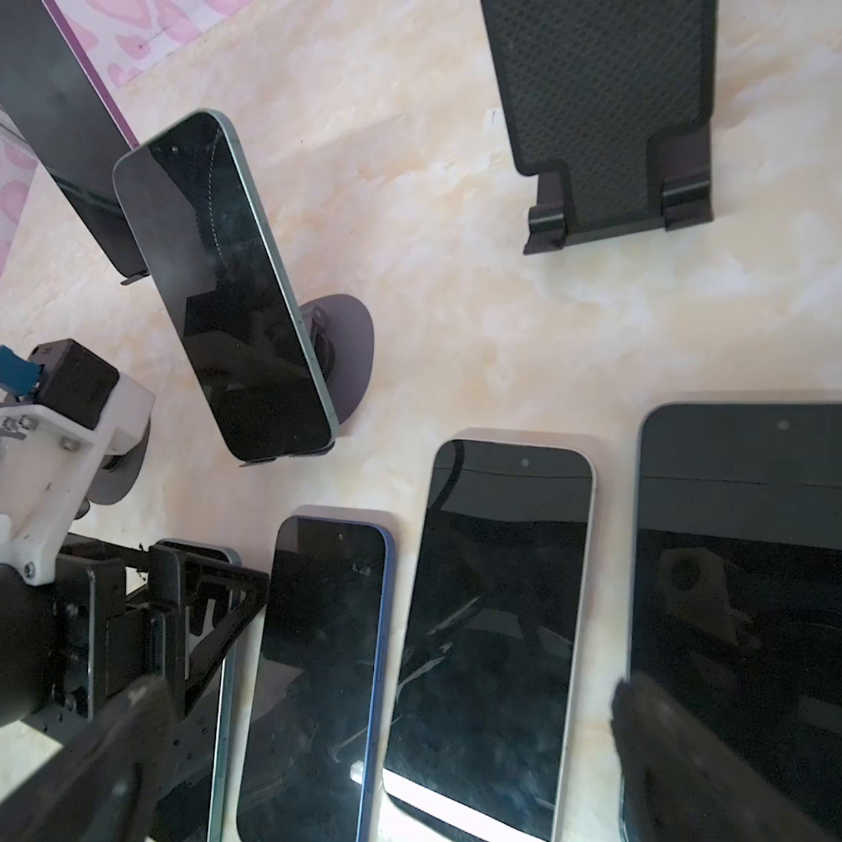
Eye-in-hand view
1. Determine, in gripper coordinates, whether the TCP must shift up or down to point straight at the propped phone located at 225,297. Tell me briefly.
Move up.
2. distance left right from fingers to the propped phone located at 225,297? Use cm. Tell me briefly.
Estimate: 7.3 centimetres left.
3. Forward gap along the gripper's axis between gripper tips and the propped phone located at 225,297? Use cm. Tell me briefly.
About 16.8 centimetres along the axis.
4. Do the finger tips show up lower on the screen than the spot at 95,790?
No.
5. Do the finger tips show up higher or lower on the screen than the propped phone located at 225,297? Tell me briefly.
The finger tips are lower in the picture.
